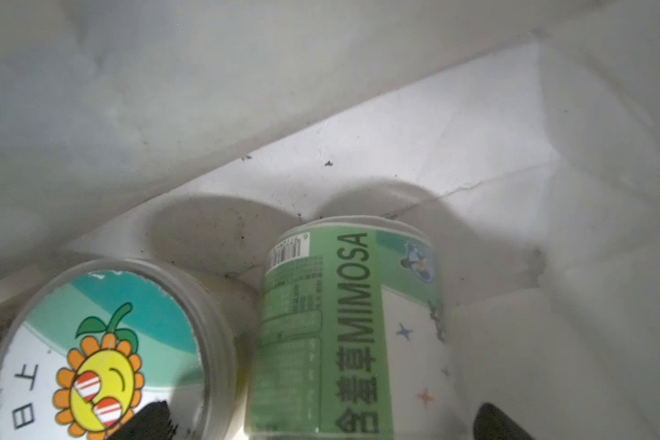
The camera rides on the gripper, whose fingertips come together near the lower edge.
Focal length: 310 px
The separation between the fingertips and the sunflower lid @ (100, 352) measures 7.6 centimetres.
